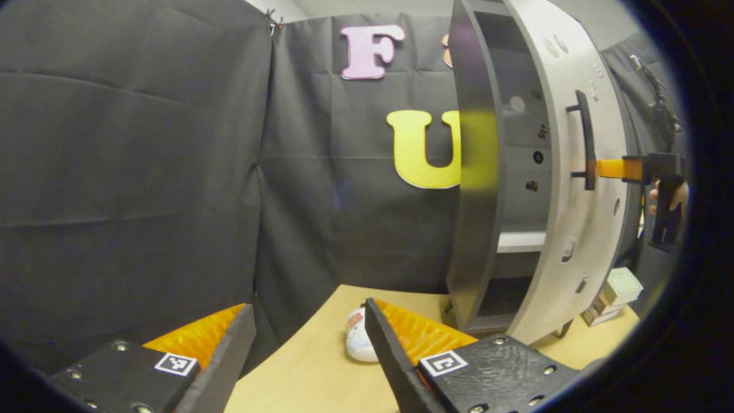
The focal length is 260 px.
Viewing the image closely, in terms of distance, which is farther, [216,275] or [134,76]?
[216,275]

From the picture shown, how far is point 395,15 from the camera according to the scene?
88.1 cm

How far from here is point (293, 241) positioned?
3.126 feet

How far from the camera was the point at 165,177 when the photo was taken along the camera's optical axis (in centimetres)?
52.6

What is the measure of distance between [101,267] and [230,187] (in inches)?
20.91

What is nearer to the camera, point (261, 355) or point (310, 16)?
point (261, 355)

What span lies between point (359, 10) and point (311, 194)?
98.29 inches

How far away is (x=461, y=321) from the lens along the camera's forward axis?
1.659 feet

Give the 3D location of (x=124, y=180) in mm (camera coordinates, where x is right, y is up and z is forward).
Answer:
(-579, 52, 401)

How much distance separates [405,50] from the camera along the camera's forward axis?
2.909 ft

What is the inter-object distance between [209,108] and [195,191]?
1.043 ft

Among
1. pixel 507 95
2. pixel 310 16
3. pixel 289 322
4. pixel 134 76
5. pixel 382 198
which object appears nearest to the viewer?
pixel 134 76

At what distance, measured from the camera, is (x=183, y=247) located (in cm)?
59.8

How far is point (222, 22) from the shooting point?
598mm

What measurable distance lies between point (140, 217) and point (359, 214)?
2.337ft

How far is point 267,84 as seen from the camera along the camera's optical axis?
92.0 centimetres

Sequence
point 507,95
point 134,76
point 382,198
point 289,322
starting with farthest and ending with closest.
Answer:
point 289,322 → point 382,198 → point 507,95 → point 134,76

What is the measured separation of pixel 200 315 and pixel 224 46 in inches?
43.82

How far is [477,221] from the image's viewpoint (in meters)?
0.539

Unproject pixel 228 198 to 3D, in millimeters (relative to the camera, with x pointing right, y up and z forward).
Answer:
(-468, 24, 768)

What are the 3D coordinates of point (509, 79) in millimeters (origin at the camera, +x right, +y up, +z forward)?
(511, 440, 653)

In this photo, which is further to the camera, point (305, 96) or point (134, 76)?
point (305, 96)

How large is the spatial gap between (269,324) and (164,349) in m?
1.181
